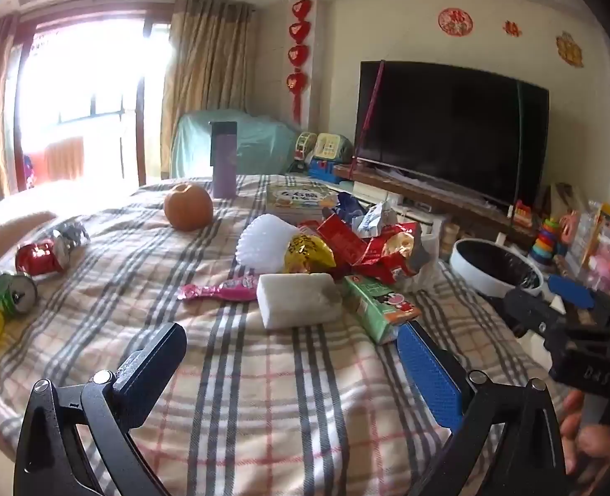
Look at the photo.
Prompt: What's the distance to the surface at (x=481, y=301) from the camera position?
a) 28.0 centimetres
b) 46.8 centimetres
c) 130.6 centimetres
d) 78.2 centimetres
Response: a

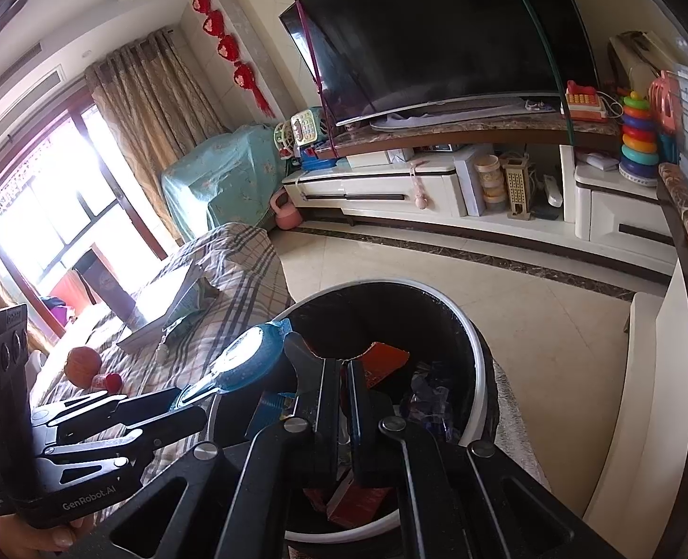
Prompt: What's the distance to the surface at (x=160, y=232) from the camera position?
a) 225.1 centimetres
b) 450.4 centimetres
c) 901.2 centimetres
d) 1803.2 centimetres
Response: a

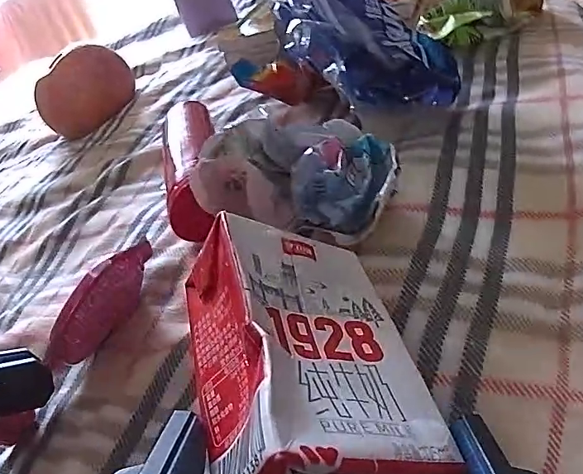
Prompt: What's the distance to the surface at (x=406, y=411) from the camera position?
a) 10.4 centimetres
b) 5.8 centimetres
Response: a

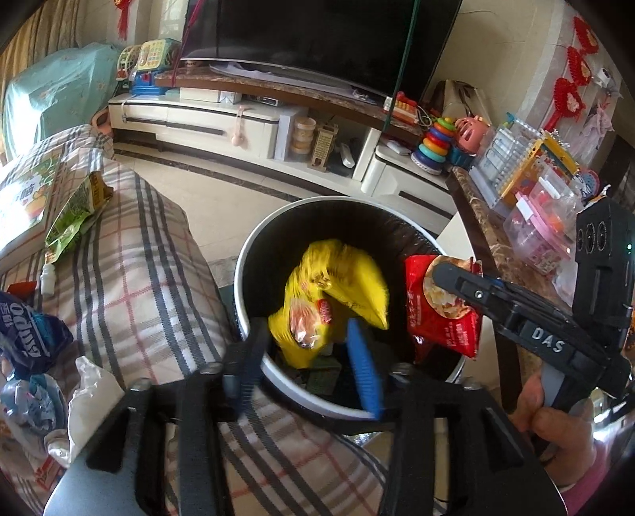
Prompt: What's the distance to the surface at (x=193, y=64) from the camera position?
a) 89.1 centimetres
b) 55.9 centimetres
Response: a

